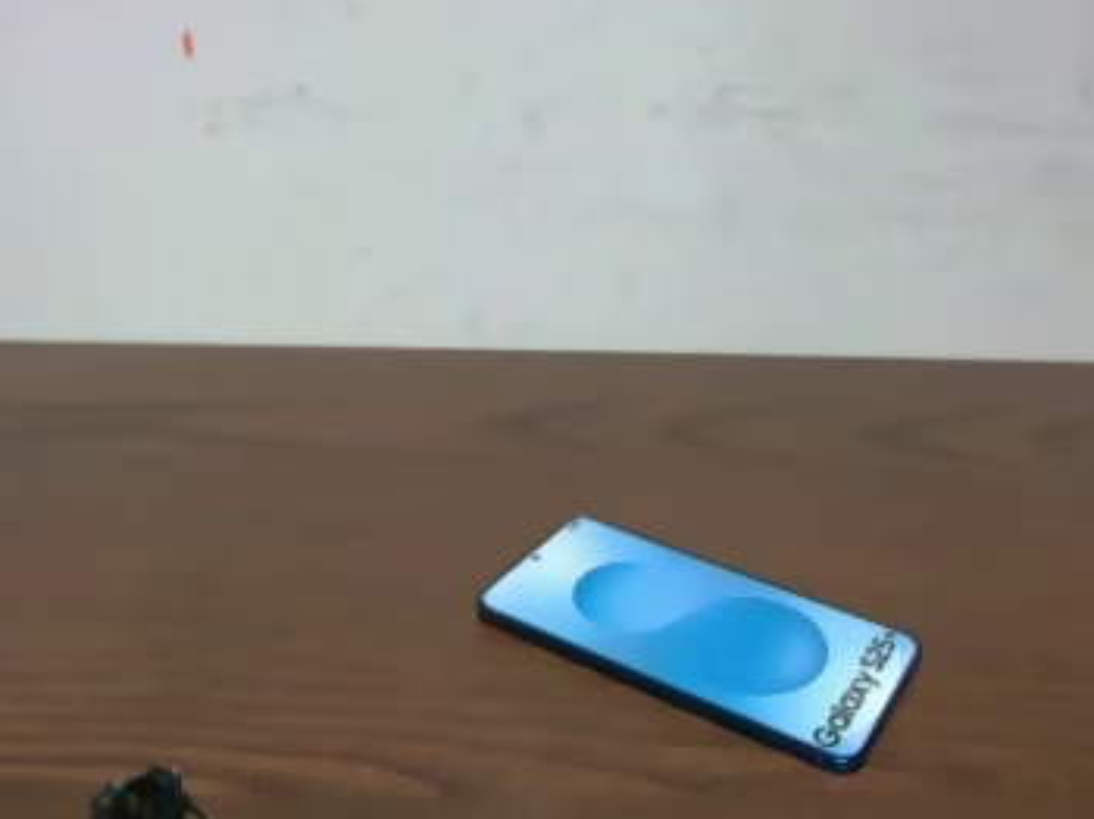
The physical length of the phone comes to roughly 156 millimeters.
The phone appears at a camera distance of 371 millimeters.
